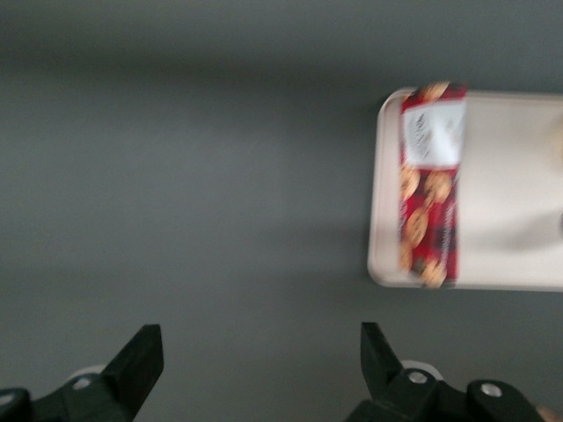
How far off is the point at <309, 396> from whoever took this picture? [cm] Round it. ~52 centimeters
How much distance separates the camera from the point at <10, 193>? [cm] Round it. ~47 centimeters
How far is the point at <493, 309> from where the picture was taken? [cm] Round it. ~51 centimeters
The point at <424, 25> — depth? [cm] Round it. ~46 centimeters
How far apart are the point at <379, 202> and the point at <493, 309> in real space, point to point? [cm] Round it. ~24 centimeters
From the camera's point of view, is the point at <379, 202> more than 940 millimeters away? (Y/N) N
